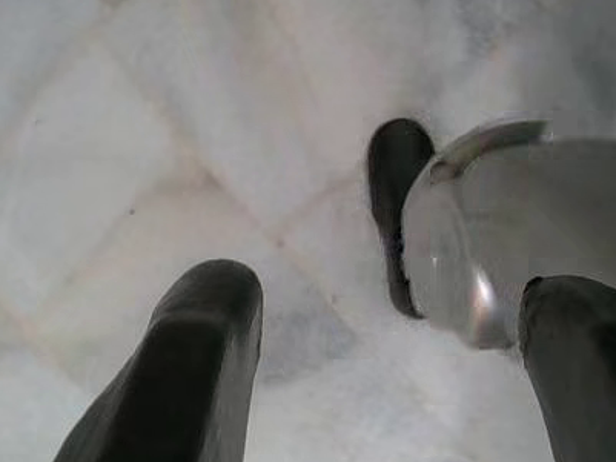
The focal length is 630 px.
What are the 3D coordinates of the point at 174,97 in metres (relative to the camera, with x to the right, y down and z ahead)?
(-0.132, -0.132, 0.624)

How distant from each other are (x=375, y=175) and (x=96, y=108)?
0.286 metres

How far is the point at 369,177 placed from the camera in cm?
61.4

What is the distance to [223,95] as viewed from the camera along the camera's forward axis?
62.2cm

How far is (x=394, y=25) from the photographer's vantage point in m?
0.609

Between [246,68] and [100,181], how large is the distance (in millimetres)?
185

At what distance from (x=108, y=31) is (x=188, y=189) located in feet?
0.569

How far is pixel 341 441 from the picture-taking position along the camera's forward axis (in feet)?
2.107

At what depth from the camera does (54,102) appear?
2.068 ft

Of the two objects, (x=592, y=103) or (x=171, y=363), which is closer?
(x=171, y=363)

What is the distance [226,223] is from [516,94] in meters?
0.317

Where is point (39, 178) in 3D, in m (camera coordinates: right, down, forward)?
(-0.270, -0.052, 0.638)

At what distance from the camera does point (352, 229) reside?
2.053 feet

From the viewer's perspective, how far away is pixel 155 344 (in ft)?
0.232

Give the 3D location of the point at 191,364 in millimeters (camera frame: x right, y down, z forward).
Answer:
(-12, 14, 67)

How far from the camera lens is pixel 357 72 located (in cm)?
61.4

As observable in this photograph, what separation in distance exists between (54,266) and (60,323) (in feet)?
0.193

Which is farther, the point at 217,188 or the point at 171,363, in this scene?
the point at 217,188

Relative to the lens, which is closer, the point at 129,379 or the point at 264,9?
the point at 129,379

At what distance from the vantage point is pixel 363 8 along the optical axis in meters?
0.609

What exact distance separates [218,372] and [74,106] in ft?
2.035
